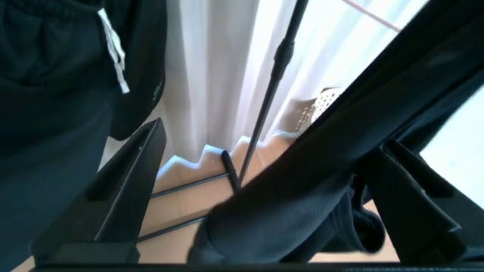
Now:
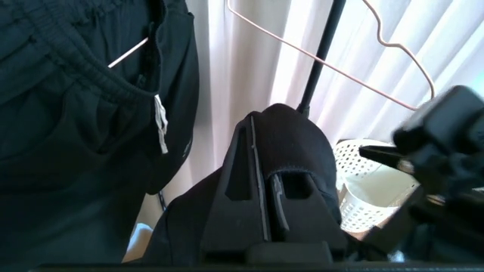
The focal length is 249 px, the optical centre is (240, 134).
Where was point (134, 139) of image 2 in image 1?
[83, 73]
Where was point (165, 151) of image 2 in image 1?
[126, 90]
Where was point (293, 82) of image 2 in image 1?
[279, 19]
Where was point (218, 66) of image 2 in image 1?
out of view
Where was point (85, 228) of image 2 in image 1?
[25, 175]
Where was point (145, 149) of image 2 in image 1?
[100, 87]
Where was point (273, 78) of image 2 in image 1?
[255, 11]
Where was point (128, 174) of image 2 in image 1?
[79, 114]
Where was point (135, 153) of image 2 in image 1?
[87, 91]
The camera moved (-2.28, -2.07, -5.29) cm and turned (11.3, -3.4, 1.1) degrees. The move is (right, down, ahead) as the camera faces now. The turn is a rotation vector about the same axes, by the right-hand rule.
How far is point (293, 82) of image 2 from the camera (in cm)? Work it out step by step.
Match in image 1: (279, 19)
Lens distortion: small
Corrected for the turn = (279, 19) rotated by (-11.3, 3.4, -1.1) degrees = (290, 73)
Disparity in y = 73 − 82 = -9 px, too small to triangulate
Estimated depth ≈ 83.7 cm
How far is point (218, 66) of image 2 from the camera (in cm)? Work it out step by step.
Match in image 1: out of view, so can't triangulate
Estimated depth ≈ 62.1 cm
